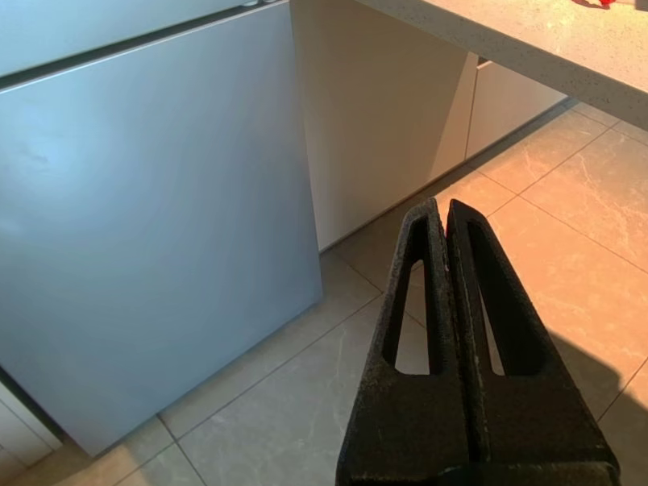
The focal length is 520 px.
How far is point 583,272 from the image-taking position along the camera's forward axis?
1.409m

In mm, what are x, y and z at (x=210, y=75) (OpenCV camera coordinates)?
(-174, -265, 855)

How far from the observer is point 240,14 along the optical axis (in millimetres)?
828

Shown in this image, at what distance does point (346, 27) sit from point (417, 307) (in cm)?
67.9

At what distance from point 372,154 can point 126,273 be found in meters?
0.650

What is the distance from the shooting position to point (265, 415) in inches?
48.45

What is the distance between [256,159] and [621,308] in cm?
102.4

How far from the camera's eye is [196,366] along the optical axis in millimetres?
1232

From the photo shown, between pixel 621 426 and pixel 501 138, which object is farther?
pixel 501 138

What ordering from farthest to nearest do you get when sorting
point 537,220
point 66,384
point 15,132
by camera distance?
point 537,220
point 66,384
point 15,132

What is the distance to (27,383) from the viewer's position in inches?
38.50

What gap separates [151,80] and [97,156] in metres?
0.137

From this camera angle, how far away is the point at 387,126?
131.1 cm

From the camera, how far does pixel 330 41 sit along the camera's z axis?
41.51 inches

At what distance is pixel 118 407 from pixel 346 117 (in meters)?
0.780

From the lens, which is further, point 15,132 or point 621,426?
point 621,426

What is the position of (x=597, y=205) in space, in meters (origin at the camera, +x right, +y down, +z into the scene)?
(0.872, -0.120, 1.577)

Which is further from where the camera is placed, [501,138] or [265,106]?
[501,138]

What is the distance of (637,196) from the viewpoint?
159.0 cm

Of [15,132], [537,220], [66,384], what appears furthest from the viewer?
[537,220]

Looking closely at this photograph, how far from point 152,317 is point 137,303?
0.176 ft

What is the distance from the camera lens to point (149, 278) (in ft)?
3.315

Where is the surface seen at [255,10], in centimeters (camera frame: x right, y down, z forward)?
(-10.4, -36.6, 83.9)
